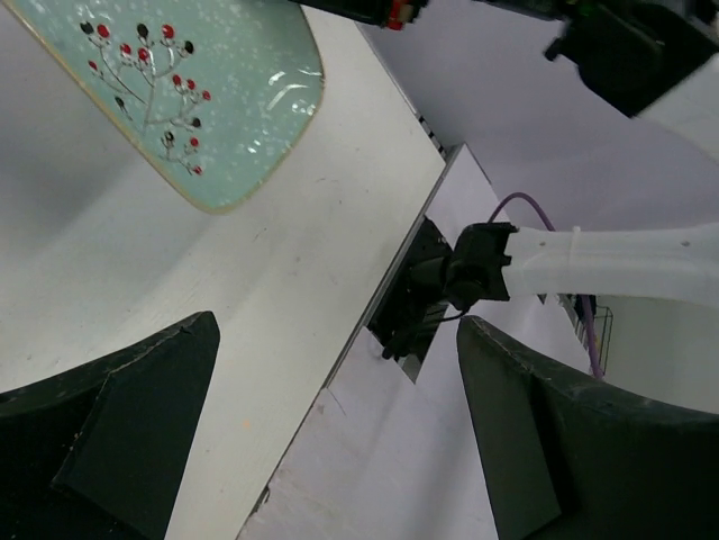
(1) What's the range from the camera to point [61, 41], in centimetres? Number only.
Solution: 17.6
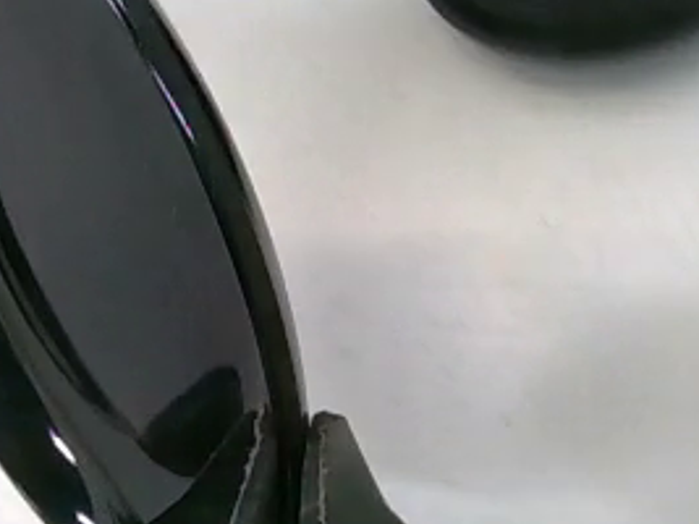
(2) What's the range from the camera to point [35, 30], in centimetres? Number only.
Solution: 16.8
